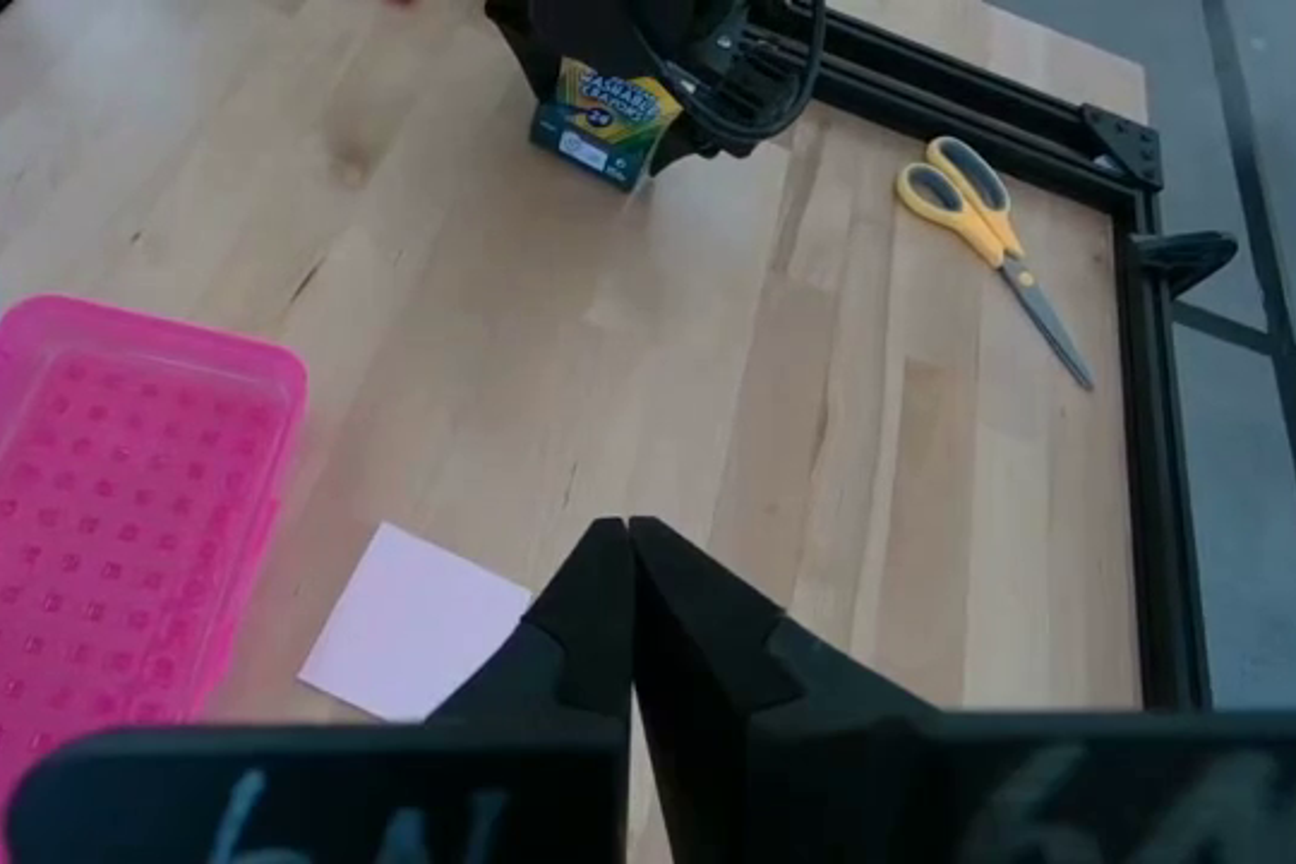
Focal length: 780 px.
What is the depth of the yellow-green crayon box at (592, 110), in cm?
44.5
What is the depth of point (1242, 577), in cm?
149.0
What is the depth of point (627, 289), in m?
0.444
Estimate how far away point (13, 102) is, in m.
0.419
